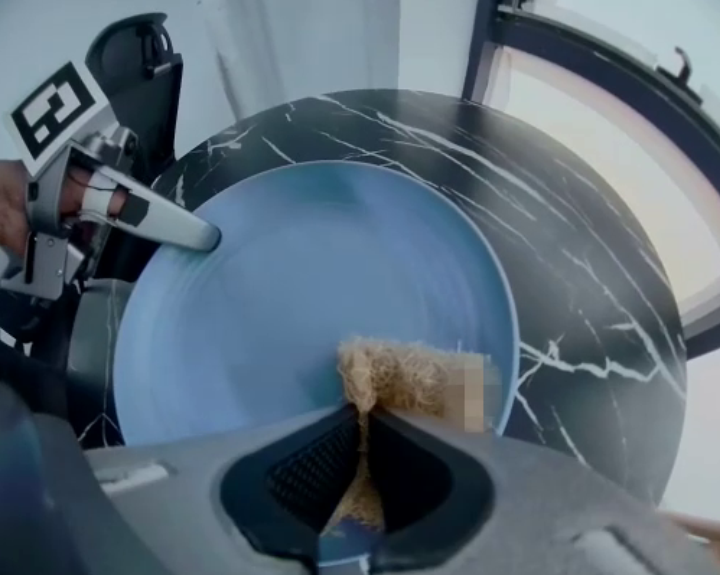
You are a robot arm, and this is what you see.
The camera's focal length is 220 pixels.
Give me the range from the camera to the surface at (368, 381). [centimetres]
~10.1 cm
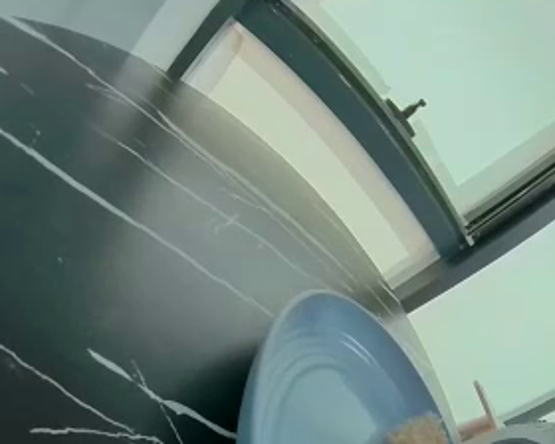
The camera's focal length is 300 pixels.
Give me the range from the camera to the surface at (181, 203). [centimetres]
~20.2 cm
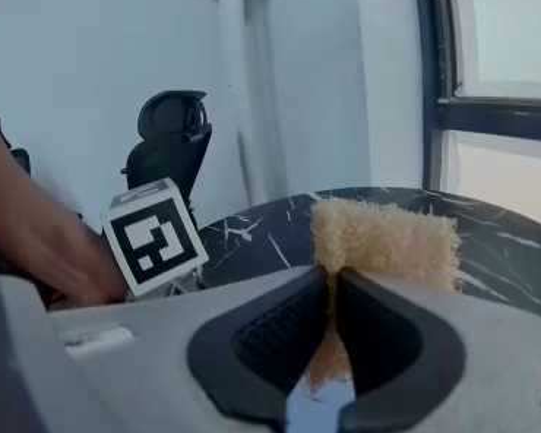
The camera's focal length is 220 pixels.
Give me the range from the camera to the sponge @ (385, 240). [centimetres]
~9.8 cm
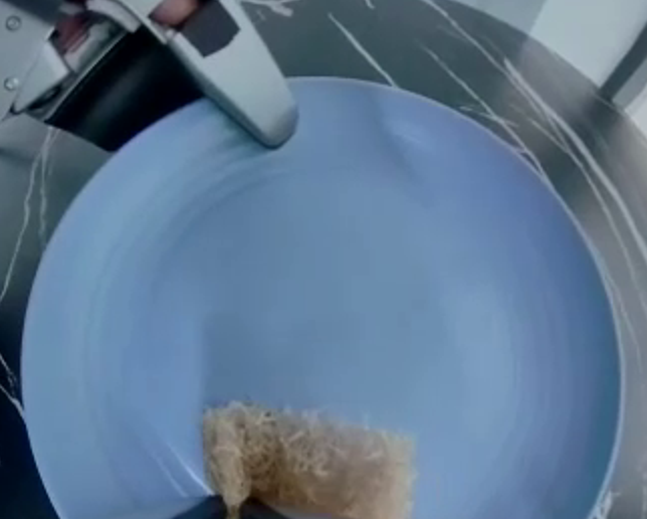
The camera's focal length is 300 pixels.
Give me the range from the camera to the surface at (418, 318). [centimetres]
~13.7 cm
